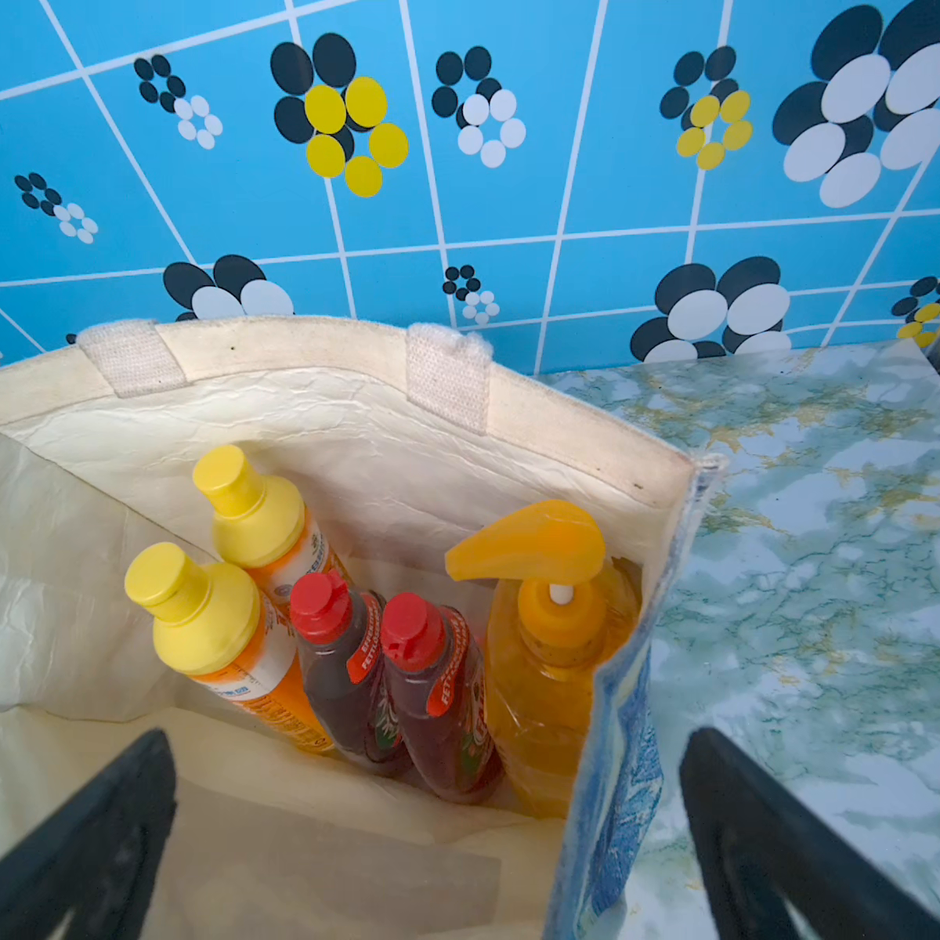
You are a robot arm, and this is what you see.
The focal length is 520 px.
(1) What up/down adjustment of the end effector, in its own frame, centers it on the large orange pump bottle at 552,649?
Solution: down 7.0cm
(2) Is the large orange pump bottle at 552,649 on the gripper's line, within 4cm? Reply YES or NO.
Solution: NO
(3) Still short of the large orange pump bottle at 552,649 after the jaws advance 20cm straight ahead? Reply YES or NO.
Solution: NO
